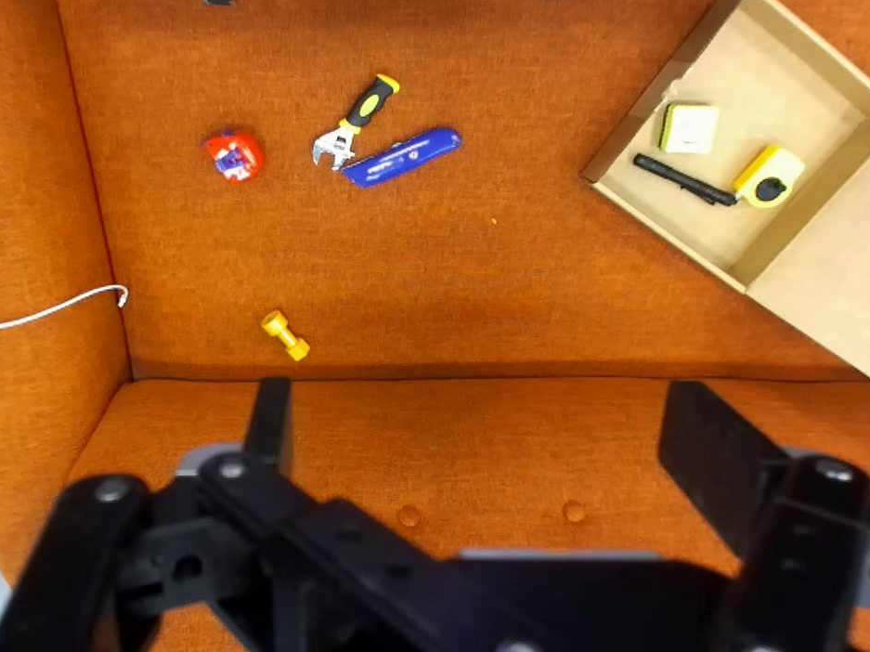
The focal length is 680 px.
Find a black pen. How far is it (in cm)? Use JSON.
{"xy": [683, 179], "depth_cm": 79.2}
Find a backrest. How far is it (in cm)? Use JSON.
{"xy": [485, 466], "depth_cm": 75.2}
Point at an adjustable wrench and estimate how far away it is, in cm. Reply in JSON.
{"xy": [362, 113], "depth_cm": 76.6}
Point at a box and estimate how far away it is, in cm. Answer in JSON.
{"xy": [763, 81], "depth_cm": 77.4}
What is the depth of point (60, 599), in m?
0.09
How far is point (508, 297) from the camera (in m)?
0.87
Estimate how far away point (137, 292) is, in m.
0.87
